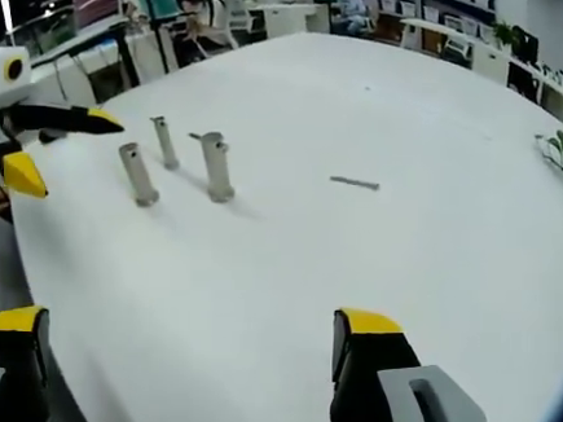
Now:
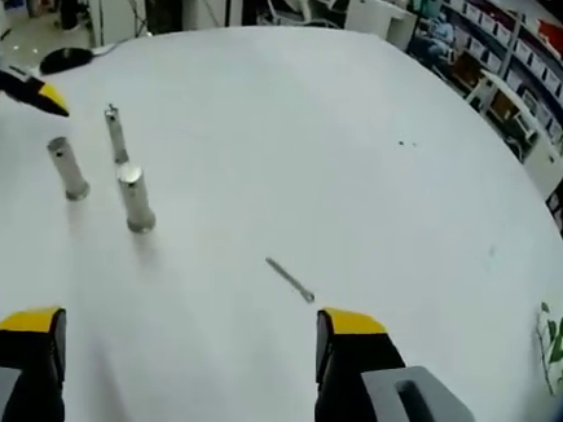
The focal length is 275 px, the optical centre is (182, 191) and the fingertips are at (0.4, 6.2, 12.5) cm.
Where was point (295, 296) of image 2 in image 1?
[370, 193]
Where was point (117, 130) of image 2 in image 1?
[165, 137]
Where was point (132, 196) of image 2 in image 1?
[220, 157]
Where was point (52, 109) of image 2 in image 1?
[105, 129]
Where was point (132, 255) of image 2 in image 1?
[230, 218]
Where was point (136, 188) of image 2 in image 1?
[220, 147]
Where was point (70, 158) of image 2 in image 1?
[140, 162]
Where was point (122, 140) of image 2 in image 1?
[170, 147]
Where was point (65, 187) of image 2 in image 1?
[135, 195]
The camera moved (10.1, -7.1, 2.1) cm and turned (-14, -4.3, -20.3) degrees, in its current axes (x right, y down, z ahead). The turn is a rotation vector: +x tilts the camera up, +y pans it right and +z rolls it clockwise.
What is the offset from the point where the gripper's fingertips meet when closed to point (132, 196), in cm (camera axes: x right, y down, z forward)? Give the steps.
Same point in image 1: (220, 157)
Lens distortion: small
Corrected for the turn = (220, 157) rotated by (14, 4.3, 20.3) degrees = (266, 106)
Parallax in x = 266 - 132 = 134 px
Pixels from centre = 266 - 182 = 84 px
Depth = (focal length * move right - pixels from centre * move ahead) / parallax = (275 * 10.1 - 84 * 2.1) / 134 = (2777.5 - 176.4) / 134 = 2601.1 / 134 = 19.4 cm
Right of the camera = (x - centre x) * depth / focal length = (132 - 182) * 19.4 / 275 = -3.5 cm
Down from the camera = (y - centre y) * depth / focal length = (196 - 191) * 19.4 / 275 = 0.4 cm
From the fingertips = (right, down, depth) - fingertips = (-3.5, 0.4, 19.4) - (0.4, 6.2, 12.5) = (-3.9, -5.8, 6.9) cm
Would the fingertips close on that exact spot? no
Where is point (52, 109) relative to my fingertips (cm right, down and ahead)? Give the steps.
Same point in image 1: (105, 129)
Lens distortion: too large to triangulate
Estimated depth ≈ 27.9 cm
Right of the camera ≈ -14.9 cm
Down from the camera ≈ -9.4 cm
From the fingertips = (right, down, depth) - fingertips = (-14.9, -9.4, 27.9) - (0.4, 6.2, 12.5) = (-15.3, -15.6, 15.4) cm
Would the fingertips close on that exact spot? no
